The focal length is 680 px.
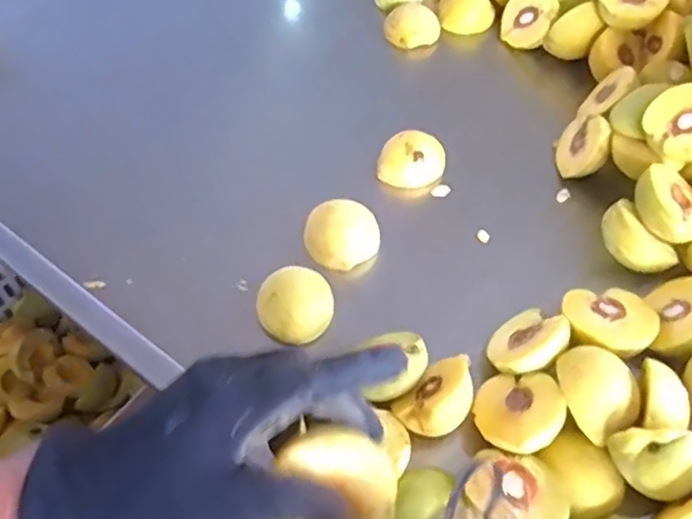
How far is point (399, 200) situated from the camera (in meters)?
0.65

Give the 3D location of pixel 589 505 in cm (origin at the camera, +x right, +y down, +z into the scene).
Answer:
(15.9, 16.1, 44.3)

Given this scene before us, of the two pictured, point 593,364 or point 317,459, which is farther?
point 593,364

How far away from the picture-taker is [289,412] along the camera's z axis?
31.1 cm

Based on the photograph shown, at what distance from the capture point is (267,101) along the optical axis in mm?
1316

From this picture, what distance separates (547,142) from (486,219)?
10.6 cm

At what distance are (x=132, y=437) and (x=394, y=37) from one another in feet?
1.91

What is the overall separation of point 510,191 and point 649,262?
14.5 cm

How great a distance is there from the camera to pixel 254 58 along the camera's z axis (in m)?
1.27

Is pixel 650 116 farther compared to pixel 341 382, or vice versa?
pixel 650 116

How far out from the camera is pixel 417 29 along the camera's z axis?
0.76m

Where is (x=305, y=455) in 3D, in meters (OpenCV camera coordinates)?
(-0.020, 0.093, 0.324)

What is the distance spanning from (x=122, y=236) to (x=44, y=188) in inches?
9.16

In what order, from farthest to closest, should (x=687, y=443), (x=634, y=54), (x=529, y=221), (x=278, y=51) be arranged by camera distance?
1. (x=278, y=51)
2. (x=634, y=54)
3. (x=529, y=221)
4. (x=687, y=443)

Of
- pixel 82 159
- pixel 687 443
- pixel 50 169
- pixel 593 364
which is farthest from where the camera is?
pixel 82 159

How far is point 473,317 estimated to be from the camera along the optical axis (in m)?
0.65

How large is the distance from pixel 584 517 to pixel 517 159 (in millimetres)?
338

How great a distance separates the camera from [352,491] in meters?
0.33

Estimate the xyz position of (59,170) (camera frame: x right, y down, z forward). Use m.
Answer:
(-0.435, -0.135, 1.032)

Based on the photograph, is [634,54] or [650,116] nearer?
[650,116]

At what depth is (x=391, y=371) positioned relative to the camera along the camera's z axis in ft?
1.06

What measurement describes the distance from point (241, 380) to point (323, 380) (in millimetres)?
38

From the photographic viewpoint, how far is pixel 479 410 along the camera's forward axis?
1.564 feet
